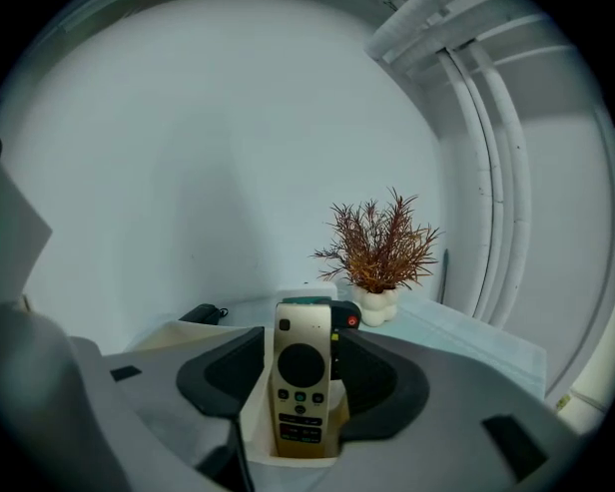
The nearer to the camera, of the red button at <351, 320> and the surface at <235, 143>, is the red button at <351, 320>.
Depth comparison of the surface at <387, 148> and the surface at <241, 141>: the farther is the surface at <387, 148>.
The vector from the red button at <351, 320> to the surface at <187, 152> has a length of 58 cm.
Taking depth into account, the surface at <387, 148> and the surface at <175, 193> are 82 cm apart.
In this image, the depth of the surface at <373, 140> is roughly 53 cm.
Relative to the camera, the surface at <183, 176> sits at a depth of 35 cm.
